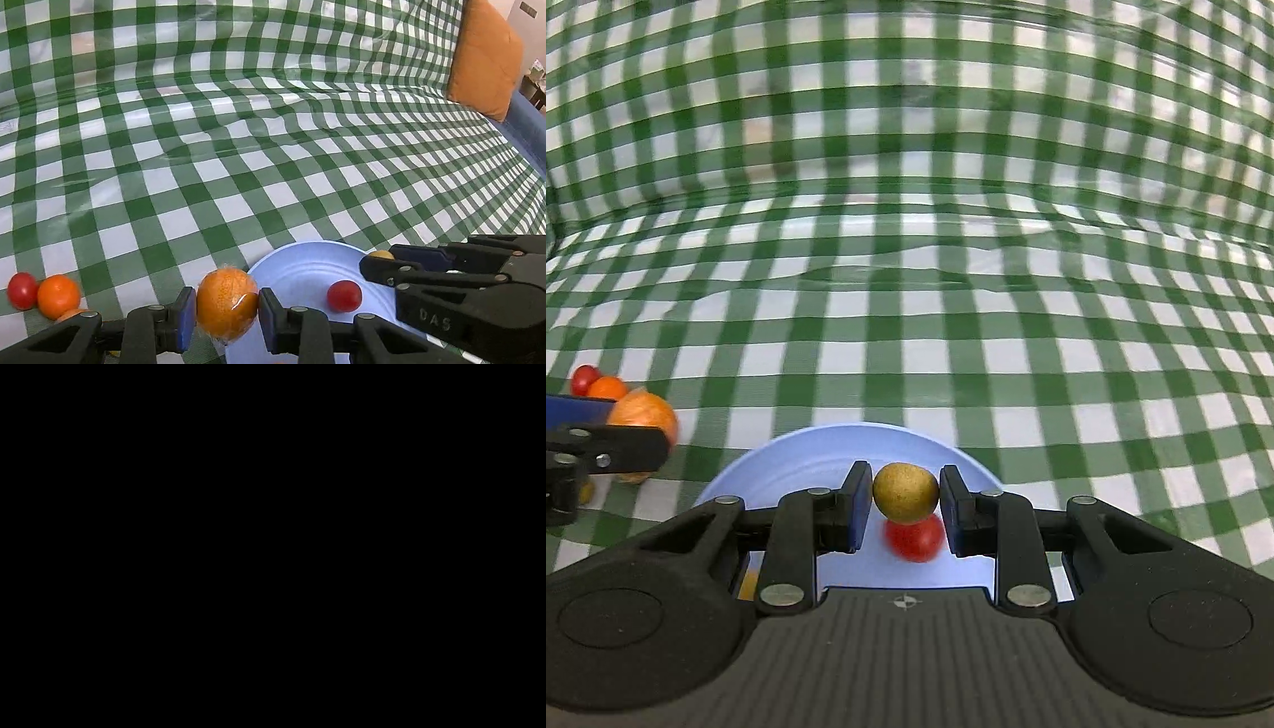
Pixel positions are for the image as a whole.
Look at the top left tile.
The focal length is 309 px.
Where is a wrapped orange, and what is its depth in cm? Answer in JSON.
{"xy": [226, 304], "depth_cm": 14.0}
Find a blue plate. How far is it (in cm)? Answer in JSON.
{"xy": [304, 271], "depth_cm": 28.1}
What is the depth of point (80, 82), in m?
0.368
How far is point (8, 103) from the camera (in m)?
0.324
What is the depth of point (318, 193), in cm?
35.8
